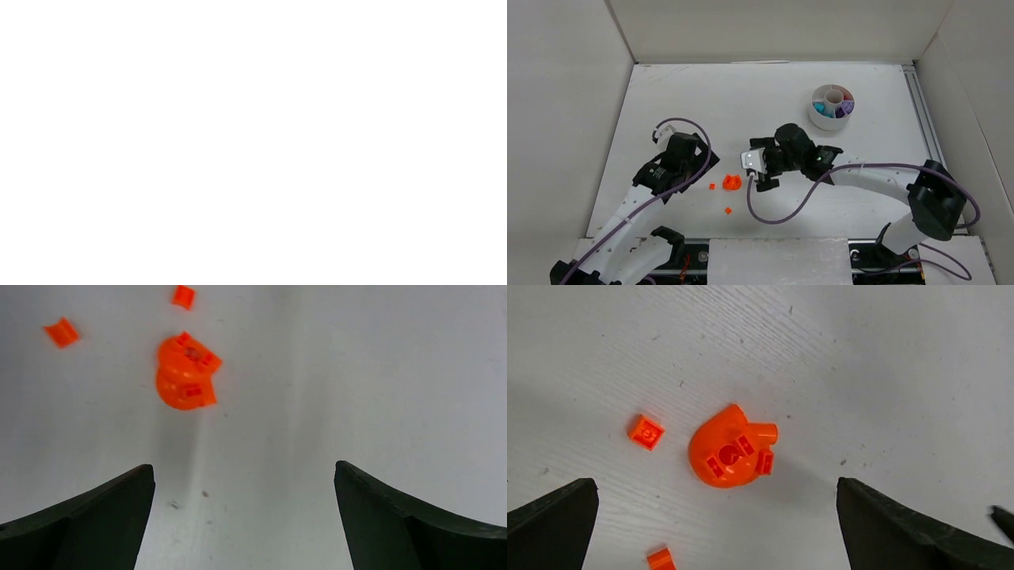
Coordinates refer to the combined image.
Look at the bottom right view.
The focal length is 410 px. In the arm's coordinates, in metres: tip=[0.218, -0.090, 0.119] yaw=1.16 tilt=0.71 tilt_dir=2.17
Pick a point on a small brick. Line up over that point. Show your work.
Small brick: pixel (646, 431)
Where the gripper would land: (645, 422)
Offset right in the image ≈ 0.000 m
Offset up in the image ≈ -0.007 m
Image right, in the arm's axes = (cos(yaw), sin(yaw)) = (cos(1.16), sin(1.16)) = (0.399, 0.917)
Image up, in the arm's axes = (-sin(yaw), cos(yaw)) = (-0.917, 0.399)
Move = offset right × image right + offset up × image up = 0.000 × (0.399, 0.917) + (-0.007) × (-0.917, 0.399) = (0.006, -0.003) m
New position = tip + move = (0.218, -0.090) + (0.006, -0.003) = (0.224, -0.093) m
Length of the move = √(0.006² + (-0.003)²) = 0.007 m
Already lined up (within 0.02 m)? 0.007 < 0.02, so yes
